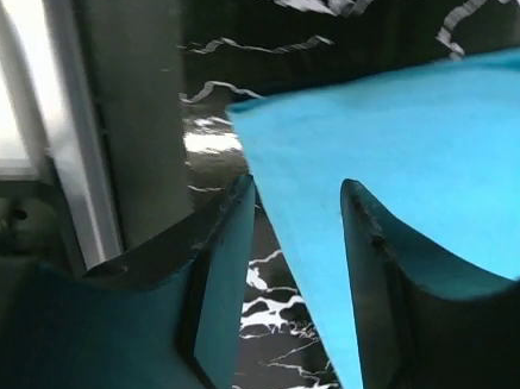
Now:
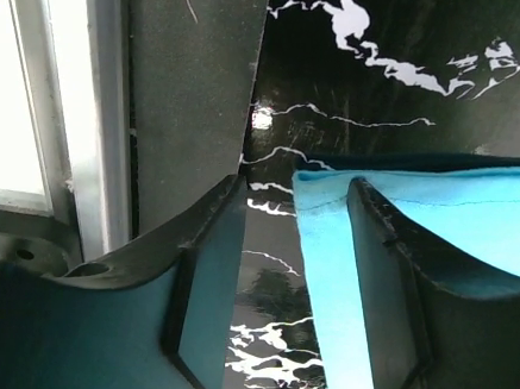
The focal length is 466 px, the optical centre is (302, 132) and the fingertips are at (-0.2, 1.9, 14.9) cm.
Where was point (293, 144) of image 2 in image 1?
[221, 78]
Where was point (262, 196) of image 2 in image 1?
[208, 132]
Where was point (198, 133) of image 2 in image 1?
[148, 90]
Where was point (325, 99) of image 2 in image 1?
[238, 33]
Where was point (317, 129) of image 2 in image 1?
[238, 61]
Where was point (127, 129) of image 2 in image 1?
[92, 98]
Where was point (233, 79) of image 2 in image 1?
[163, 29]
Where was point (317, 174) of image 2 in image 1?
[247, 104]
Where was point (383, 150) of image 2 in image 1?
[297, 72]
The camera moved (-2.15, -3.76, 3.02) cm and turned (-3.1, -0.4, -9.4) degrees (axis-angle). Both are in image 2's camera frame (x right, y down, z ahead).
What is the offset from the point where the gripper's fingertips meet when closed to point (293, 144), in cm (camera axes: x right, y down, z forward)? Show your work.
Match in image 1: (221, 78)
Lens distortion: small
Corrected for the turn = (221, 78) rotated by (3.1, 0.4, 9.4) degrees = (236, 40)
Parallax in y = 40 - 144 = -104 px
Pixels from centre = 40 - 132 = -92 px
Depth = (focal length × move down - pixels from centre × move ahead) / parallax = (466 × (-3.76) - (-92) × 3.02) / (-104) = (-1752.16 - (-277.84)) / (-104) = -1474.32 / (-104) = 14.2 cm
Right of the camera = (x - centre x) × depth / focal length = (293 - 302) × 14.2 / 466 = -0.3 cm
Down from the camera = (y - centre y) × depth / focal length = (144 - 132) × 14.2 / 466 = 0.4 cm
From the fingertips = (right, down, depth) - fingertips = (-0.3, 0.4, 14.2) - (-0.2, 1.9, 14.9) = (-0.1, -1.5, -0.7) cm
Would closing now pinch that exact spot? maybe
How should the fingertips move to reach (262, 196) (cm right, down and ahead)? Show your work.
Match in image 1: (208, 132)
Lens distortion: small
Corrected for the turn = (208, 132) rotated by (3.1, 0.4, 9.4) degrees = (214, 92)
Parallax in y = 92 - 196 = -104 px
Pixels from centre = 92 - 132 = -40 px
Depth = (focal length × move down - pixels from centre × move ahead) / parallax = (466 × (-3.76) - (-40) × 3.02) / (-104) = (-1752.16 - (-120.8)) / (-104) = -1631.36 / (-104) = 15.7 cm
Right of the camera = (x - centre x) × depth / focal length = (262 - 302) × 15.7 / 466 = -1.3 cm
Down from the camera = (y - centre y) × depth / focal length = (196 - 132) × 15.7 / 466 = 2.2 cm
From the fingertips = (right, down, depth) - fingertips = (-1.3, 2.2, 15.7) - (-0.2, 1.9, 14.9) = (-1.1, 0.3, 0.8) cm
Would closing now pinch that exact spot? yes
